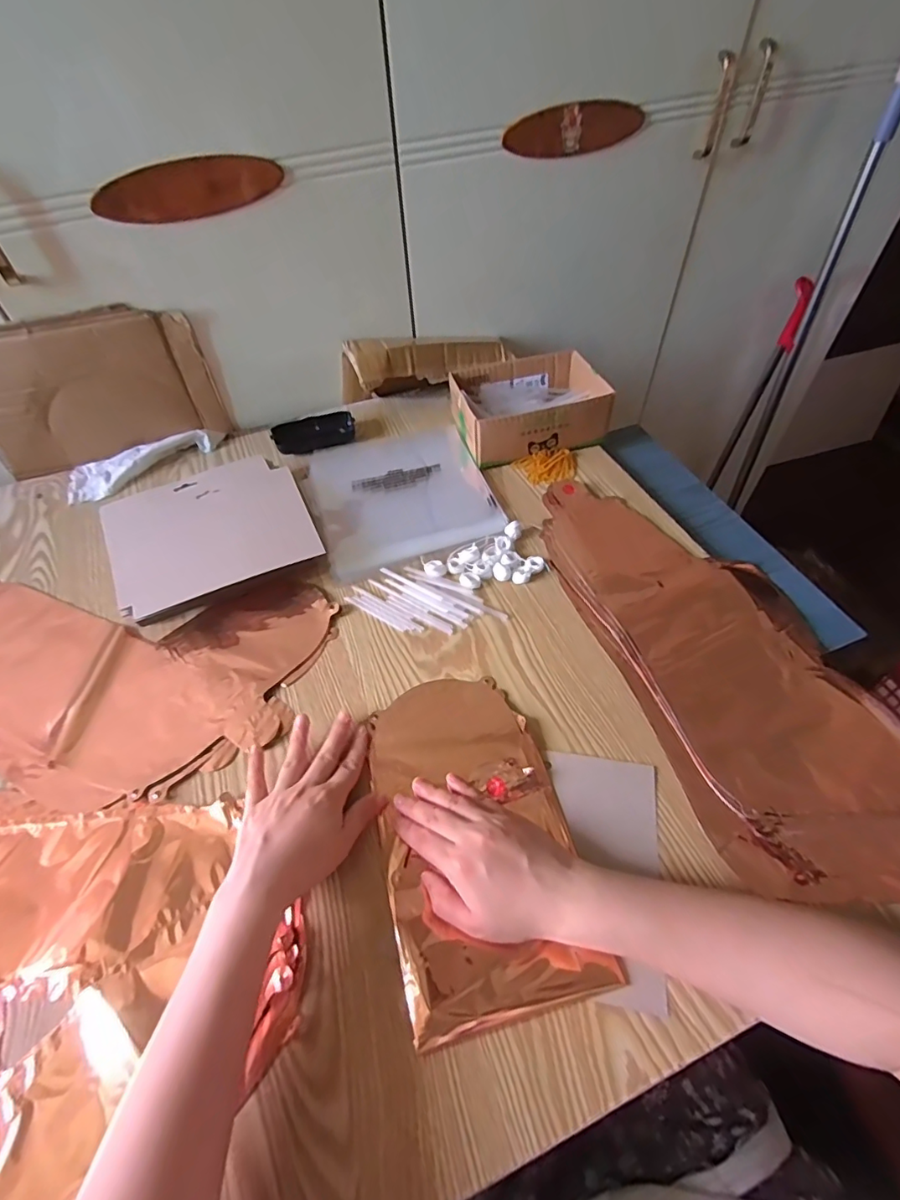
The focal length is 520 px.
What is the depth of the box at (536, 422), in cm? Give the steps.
Edges: (454, 423), (613, 389)
Real size ≈ 21.4 cm
Size in pixels = √((613 - 454)² + (423 - 389)²) = 163 px
Distance from the camera = focal length · real size / size in pixels = 520 · 21.4 / 163 = 68.3 cm
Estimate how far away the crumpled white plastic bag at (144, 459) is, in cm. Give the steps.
Edges: (67, 491), (225, 436)
Real size ≈ 21.7 cm
Size in pixels = √((225 - 67)² + (491 - 436)²) = 167 px
Distance from the camera = focal length · real size / size in pixels = 520 · 21.7 / 167 = 67.6 cm
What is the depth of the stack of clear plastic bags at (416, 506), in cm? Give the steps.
Edges: (316, 524), (480, 471)
Real size ≈ 21.2 cm
Size in pixels = √((480 - 316)² + (524 - 471)²) = 172 px
Distance from the camera = focal length · real size / size in pixels = 520 · 21.2 / 172 = 64.1 cm
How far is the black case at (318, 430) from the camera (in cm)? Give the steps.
Edges: (274, 443), (355, 425)
Real size ≈ 11.4 cm
Size in pixels = √((355 - 274)² + (443 - 425)²) = 83 px
Distance from the camera = focal length · real size / size in pixels = 520 · 11.4 / 83 = 71.4 cm
